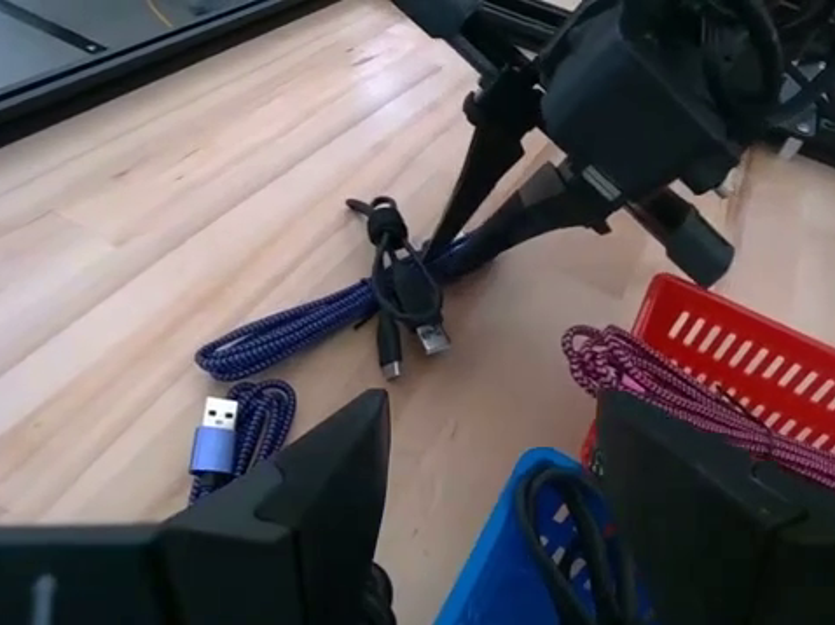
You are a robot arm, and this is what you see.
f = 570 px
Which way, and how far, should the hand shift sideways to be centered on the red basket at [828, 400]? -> About 0.150 meters to the right.
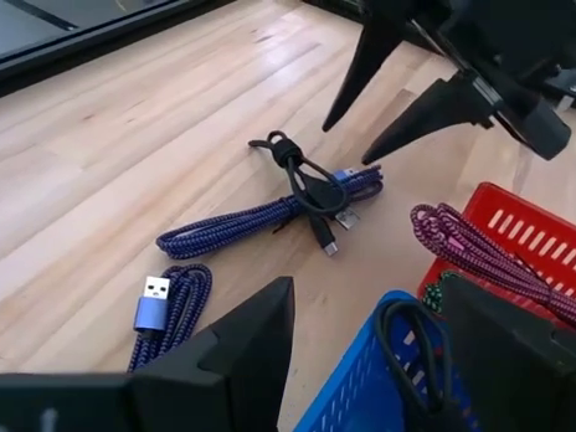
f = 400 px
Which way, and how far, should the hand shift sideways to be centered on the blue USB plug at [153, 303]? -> About 0.103 meters to the left.
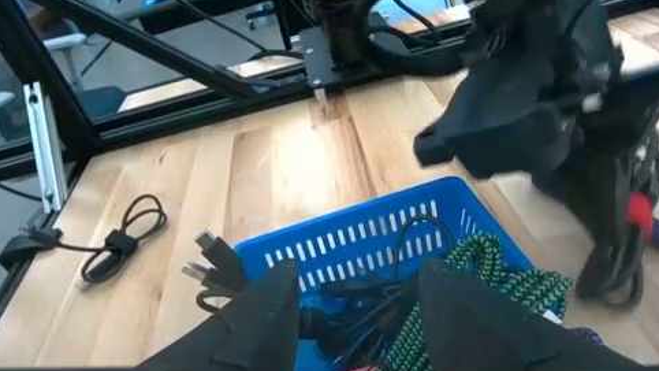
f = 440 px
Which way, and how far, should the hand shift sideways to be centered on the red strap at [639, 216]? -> About 0.170 meters to the right.
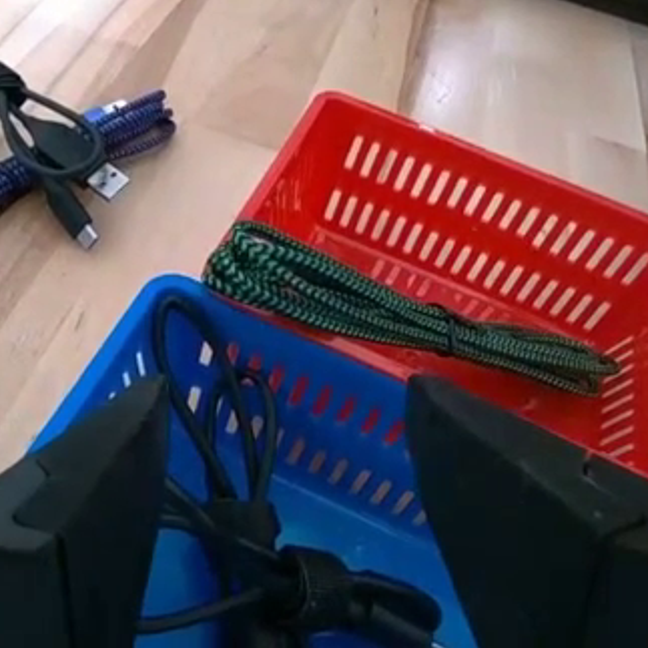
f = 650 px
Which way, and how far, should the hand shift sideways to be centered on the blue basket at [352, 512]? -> About 0.027 meters to the right.
